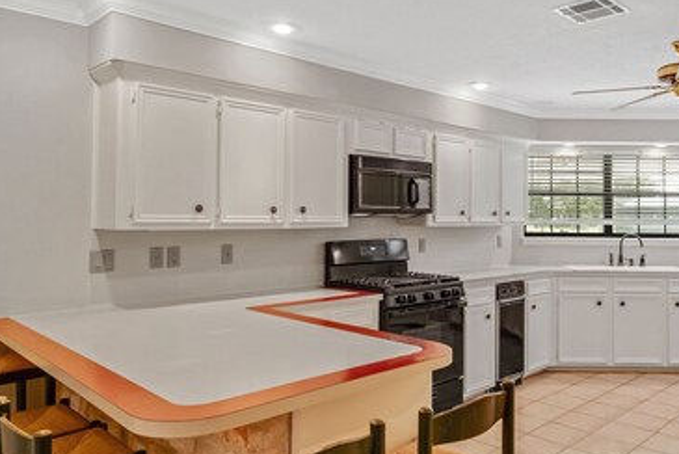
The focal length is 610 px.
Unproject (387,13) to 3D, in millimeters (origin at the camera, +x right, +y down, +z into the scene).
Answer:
(274, -1163, 3351)

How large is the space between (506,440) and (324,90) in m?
2.85

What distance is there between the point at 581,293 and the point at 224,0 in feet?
13.3

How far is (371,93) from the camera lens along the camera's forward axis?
4.41m

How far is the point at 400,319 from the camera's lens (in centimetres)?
405

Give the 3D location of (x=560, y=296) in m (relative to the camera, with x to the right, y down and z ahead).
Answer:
(2.10, 0.66, 5.54)

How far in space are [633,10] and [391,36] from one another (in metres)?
1.39

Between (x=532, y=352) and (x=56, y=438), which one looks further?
(x=532, y=352)

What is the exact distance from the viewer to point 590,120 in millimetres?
5919

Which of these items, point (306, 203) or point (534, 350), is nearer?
point (306, 203)

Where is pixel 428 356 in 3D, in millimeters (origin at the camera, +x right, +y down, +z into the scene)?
(309, 443, 2062)

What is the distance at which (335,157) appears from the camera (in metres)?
4.21

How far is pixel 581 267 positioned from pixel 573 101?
163cm

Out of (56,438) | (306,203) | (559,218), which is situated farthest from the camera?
(559,218)

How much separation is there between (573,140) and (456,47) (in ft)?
8.60

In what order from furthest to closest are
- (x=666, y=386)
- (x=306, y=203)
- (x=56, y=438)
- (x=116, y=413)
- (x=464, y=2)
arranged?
1. (x=666, y=386)
2. (x=306, y=203)
3. (x=464, y=2)
4. (x=56, y=438)
5. (x=116, y=413)

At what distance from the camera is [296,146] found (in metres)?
4.00

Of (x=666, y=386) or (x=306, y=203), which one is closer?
(x=306, y=203)

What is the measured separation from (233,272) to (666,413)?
3260mm

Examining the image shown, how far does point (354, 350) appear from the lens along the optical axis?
2176 mm

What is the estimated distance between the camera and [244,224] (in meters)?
3.73

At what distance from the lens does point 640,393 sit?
15.5ft

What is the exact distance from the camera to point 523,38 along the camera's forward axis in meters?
3.65
